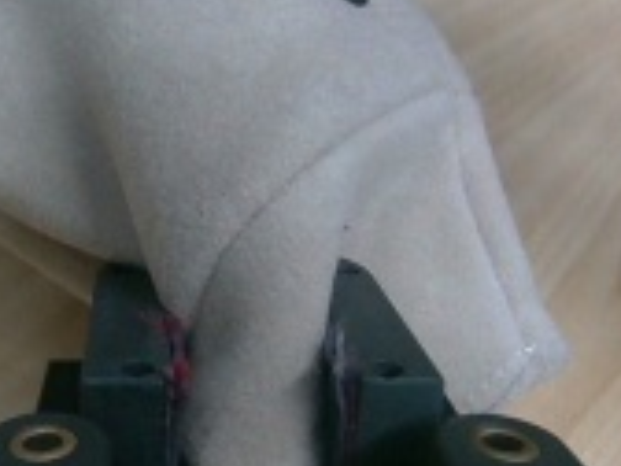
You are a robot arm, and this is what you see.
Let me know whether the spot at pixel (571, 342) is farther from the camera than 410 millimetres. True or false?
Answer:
false
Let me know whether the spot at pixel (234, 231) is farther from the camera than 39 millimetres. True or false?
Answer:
true
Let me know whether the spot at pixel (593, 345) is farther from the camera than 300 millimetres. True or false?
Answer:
false
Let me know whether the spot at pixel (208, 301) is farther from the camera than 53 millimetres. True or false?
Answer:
true
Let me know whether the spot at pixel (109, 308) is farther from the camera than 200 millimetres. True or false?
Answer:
false
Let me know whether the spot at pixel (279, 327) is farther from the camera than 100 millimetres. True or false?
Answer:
false
